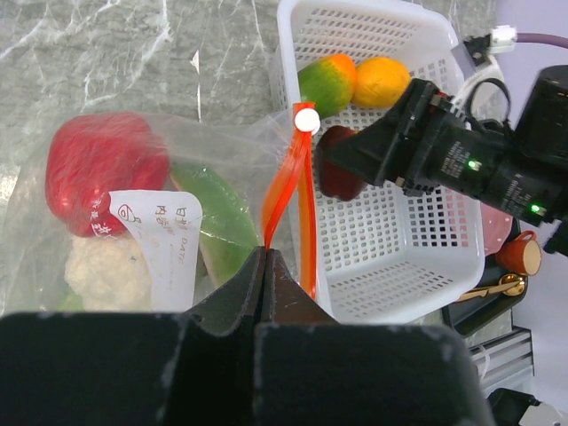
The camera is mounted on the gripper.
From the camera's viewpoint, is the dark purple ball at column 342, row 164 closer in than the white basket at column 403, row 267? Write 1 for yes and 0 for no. 1
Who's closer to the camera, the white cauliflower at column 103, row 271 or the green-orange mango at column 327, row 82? The white cauliflower
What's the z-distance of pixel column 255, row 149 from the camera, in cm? 39cm
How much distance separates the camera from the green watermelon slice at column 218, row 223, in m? 0.25m
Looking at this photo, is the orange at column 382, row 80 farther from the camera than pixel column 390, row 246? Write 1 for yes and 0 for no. 0
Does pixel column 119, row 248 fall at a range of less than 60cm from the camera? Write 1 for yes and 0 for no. 1
